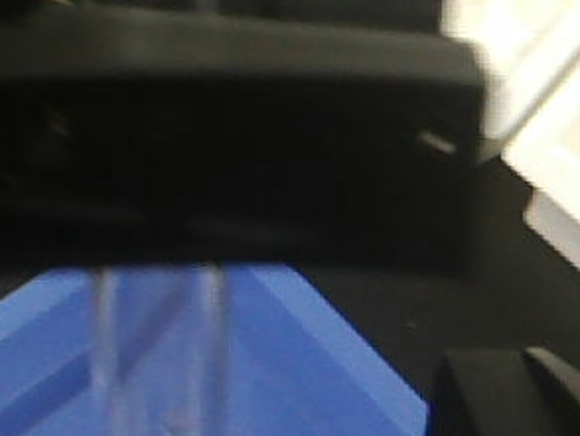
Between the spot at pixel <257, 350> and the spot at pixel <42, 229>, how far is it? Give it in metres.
Roughly 0.31 metres in a straight line.
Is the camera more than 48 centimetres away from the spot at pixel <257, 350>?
no
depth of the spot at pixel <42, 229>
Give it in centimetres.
The depth is 8 centimetres.
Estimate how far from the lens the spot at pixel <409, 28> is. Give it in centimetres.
It's 15 centimetres away.
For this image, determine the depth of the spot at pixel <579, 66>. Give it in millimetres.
It's about 386 millimetres away.
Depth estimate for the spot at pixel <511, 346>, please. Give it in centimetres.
It's roughly 42 centimetres from the lens.
